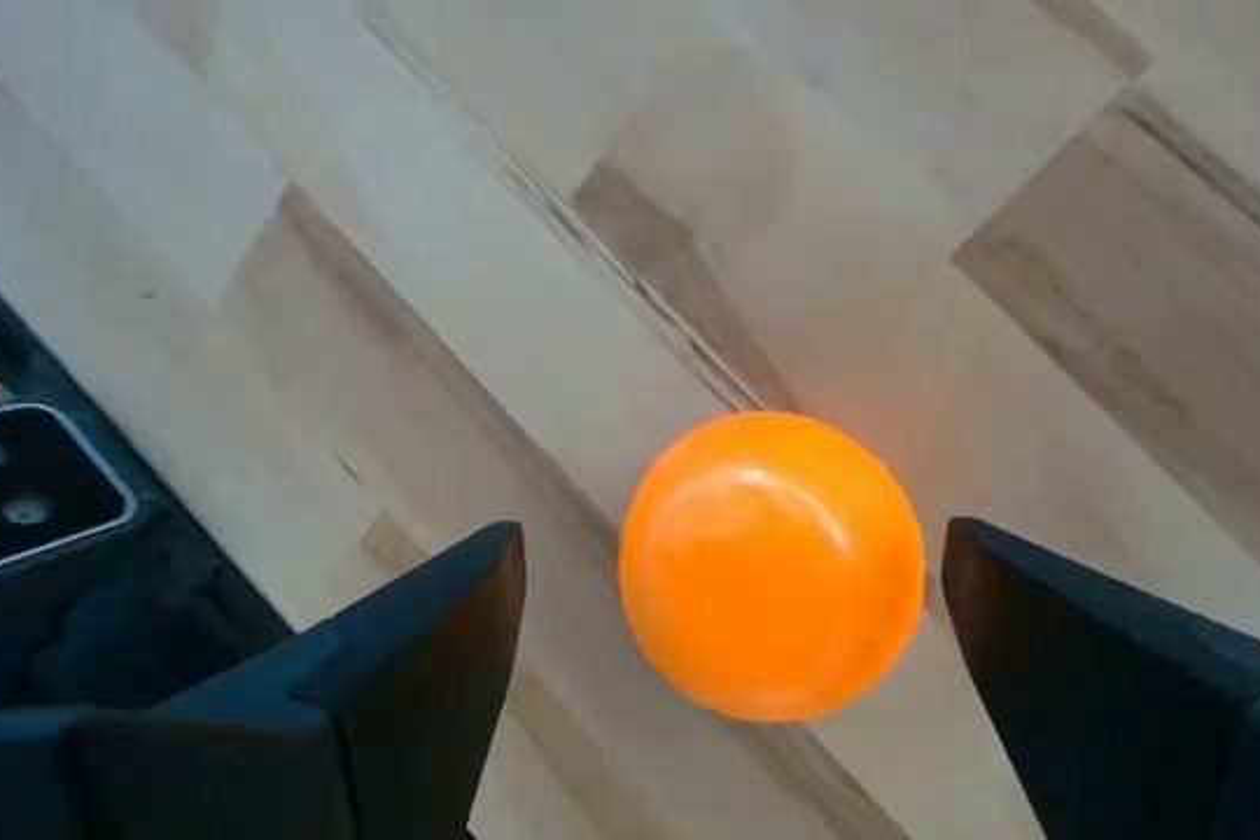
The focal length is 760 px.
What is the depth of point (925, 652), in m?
0.164
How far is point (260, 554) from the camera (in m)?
0.207
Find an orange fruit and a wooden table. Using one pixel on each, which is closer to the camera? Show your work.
Orange fruit: at (773, 561), depth ≈ 10.7 cm
Wooden table: at (1216, 306), depth ≈ 13.3 cm
Compare the depths: 10.7 < 13.3
Closer: orange fruit
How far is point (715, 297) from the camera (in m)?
0.157
